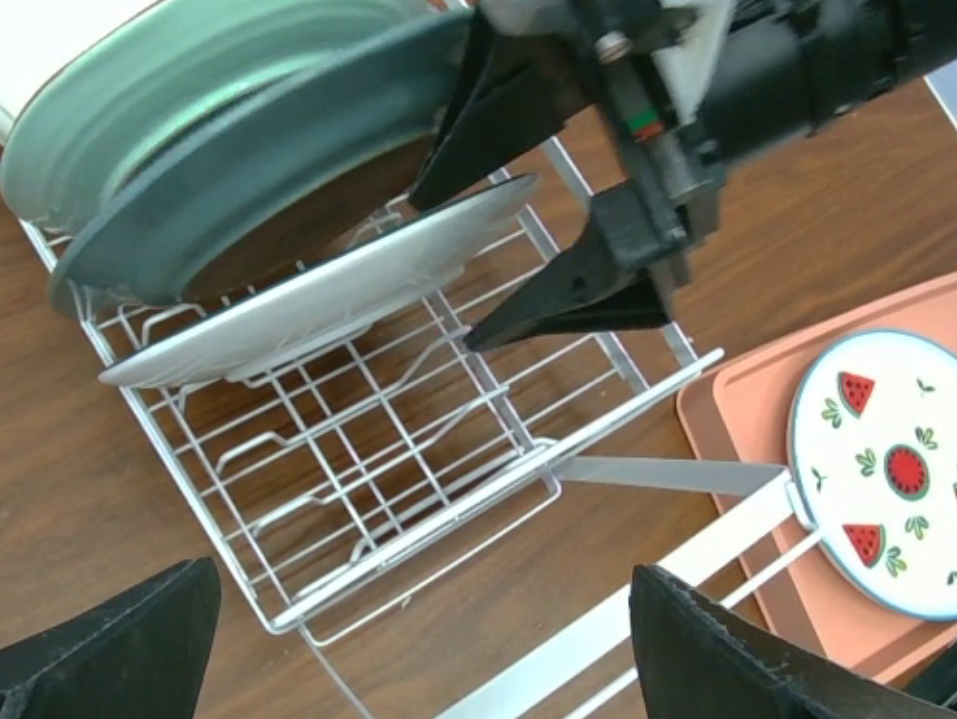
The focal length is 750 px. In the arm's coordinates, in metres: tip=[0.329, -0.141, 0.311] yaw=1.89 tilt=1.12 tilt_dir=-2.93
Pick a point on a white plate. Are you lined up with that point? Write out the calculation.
White plate: pixel (319, 308)
Where the gripper would land if lowered straight down: (320, 627)
Gap right in the picture: about -0.019 m
Gap up in the picture: about 0.099 m
Picture right, in the arm's axes = (cos(yaw), sin(yaw)) = (cos(1.89), sin(1.89)) = (-0.314, 0.949)
Picture up, in the arm's axes = (-sin(yaw), cos(yaw)) = (-0.949, -0.314)
Move = gap right * picture right + gap up * picture up = -0.019 * (-0.314, 0.949) + 0.099 * (-0.949, -0.314) = (-0.088, -0.049) m
Target = tip + move = (0.329, -0.141) + (-0.088, -0.049) = (0.241, -0.190) m
Distance to move = sqrt((-0.088)^2 + (-0.049)^2) = 0.101 m
Lined up (within 0.02 m)? 0.101 >= 0.02, so no
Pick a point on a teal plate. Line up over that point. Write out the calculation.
Teal plate: pixel (260, 164)
Where the gripper would land if lowered straight down: (320, 627)
Gap right in the picture: about -0.041 m
Gap up in the picture: about 0.142 m
Picture right, in the arm's axes = (cos(yaw), sin(yaw)) = (cos(1.89), sin(1.89)) = (-0.314, 0.949)
Picture up, in the arm's axes = (-sin(yaw), cos(yaw)) = (-0.949, -0.314)
Move = gap right * picture right + gap up * picture up = -0.041 * (-0.314, 0.949) + 0.142 * (-0.949, -0.314) = (-0.122, -0.083) m
Target = tip + move = (0.329, -0.141) + (-0.122, -0.083) = (0.207, -0.224) m
Distance to move = sqrt((-0.122)^2 + (-0.083)^2) = 0.148 m
Lined up before the move (within 0.02 m)? 0.148 >= 0.02, so no
